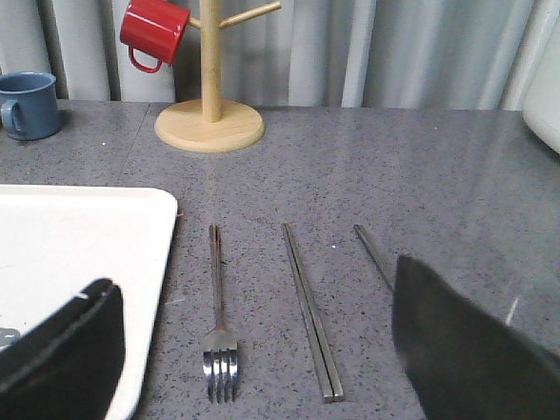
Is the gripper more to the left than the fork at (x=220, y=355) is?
no

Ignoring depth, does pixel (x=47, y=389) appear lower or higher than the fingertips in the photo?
lower

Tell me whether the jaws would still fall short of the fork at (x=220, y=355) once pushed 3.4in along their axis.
yes

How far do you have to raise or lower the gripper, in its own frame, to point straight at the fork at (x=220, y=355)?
6.4in down

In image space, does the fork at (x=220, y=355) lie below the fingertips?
yes

